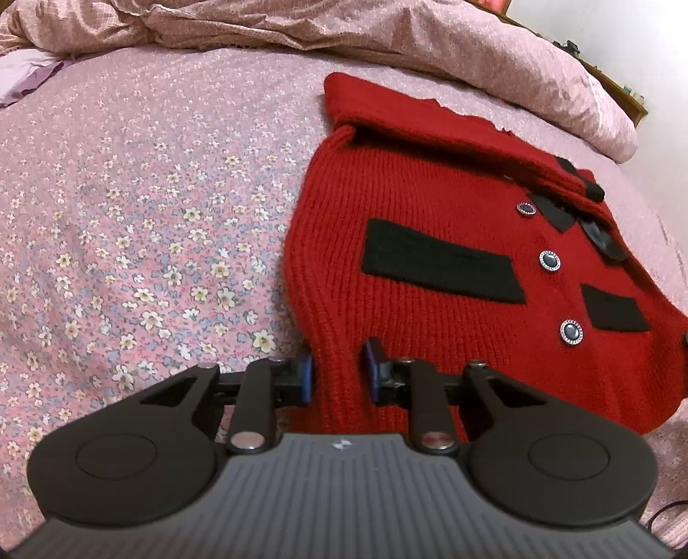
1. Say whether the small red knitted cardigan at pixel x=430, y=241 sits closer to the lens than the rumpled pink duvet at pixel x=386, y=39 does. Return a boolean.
True
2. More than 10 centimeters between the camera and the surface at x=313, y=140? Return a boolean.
True
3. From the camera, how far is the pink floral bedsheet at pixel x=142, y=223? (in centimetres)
19.1 centimeters.
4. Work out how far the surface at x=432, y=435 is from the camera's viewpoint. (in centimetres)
6.2 centimeters.
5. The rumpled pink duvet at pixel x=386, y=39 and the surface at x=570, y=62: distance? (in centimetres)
67.6 centimeters.
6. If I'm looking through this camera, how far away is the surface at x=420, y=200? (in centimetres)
25.9 centimeters.
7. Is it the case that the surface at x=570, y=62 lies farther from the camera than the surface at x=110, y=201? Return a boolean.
True
